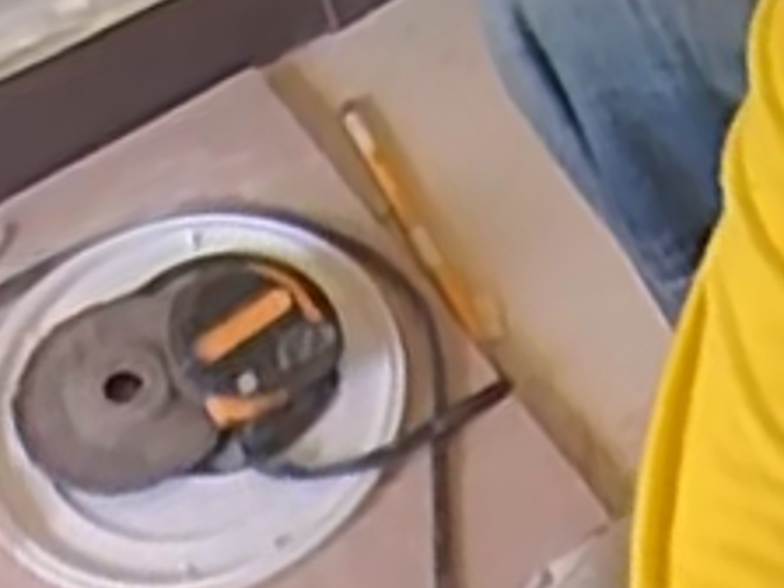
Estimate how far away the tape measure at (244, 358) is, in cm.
80.1
